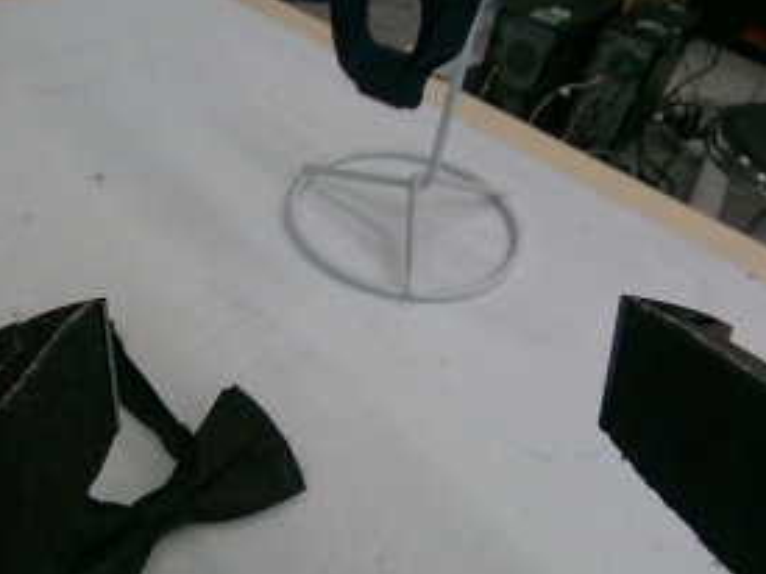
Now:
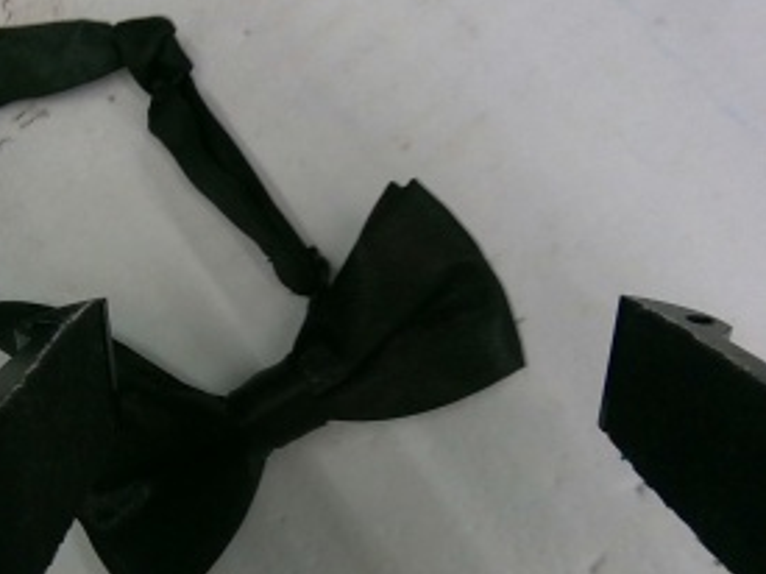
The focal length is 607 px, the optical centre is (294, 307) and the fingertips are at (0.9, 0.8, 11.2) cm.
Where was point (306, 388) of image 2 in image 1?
[178, 494]
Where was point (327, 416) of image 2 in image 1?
[190, 515]
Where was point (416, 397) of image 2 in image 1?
[241, 503]
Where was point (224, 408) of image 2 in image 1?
[130, 508]
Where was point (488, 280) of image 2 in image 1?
[281, 440]
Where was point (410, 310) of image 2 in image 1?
[236, 452]
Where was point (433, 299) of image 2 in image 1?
[249, 448]
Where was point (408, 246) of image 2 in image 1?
[233, 419]
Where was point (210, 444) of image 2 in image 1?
[119, 528]
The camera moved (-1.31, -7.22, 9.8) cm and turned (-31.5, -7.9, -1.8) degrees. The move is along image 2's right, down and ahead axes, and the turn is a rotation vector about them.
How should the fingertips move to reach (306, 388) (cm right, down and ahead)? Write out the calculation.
Same point in image 1: (178, 494)
Lens distortion: small
Without the rotation = (178, 494) rotated by (31.5, 7.9, 1.8) degrees = (266, 148)
Parallax in y = 148 - 388 = -240 px
Pixels from centre = 148 - 307 = -159 px
Depth = (focal length * move down - pixels from centre * move ahead) / parallax = (607 * (-7.22) - (-159) * 9.8) / (-240) = (-4382.54 - (-1558.2)) / (-240) = -2824.34 / (-240) = 11.8 cm
Right of the camera = (x - centre x) * depth / focal length = (306 - 294) * 11.8 / 607 = 0.2 cm
Down from the camera = (y - centre y) * depth / focal length = (388 - 307) * 11.8 / 607 = 1.6 cm
From the fingertips = (right, down, depth) - fingertips = (0.2, 1.6, 11.8) - (0.9, 0.8, 11.2) = (-0.7, 0.8, 0.6) cm
Would the fingertips close on that exact spot? yes
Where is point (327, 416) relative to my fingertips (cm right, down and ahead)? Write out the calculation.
Same point in image 1: (190, 515)
Lens distortion: small
Without the rotation = (190, 515) rotated by (31.5, 7.9, 1.8) degrees = (278, 169)
Parallax in y = 169 - 416 = -247 px
Pixels from centre = 169 - 307 = -138 px
Depth = (focal length * move down - pixels from centre * move ahead) / parallax = (607 * (-7.22) - (-138) * 9.8) / (-247) = (-4382.54 - (-1352.4)) / (-247) = -3030.14 / (-247) = 12.3 cm
Right of the camera = (x - centre x) * depth / focal length = (327 - 294) * 12.3 / 607 = 0.7 cm
Down from the camera = (y - centre y) * depth / focal length = (416 - 307) * 12.3 / 607 = 2.2 cm
From the fingertips = (right, down, depth) - fingertips = (0.7, 2.2, 12.3) - (0.9, 0.8, 11.2) = (-0.2, 1.4, 1.1) cm
Would the fingertips close on that exact spot? maybe
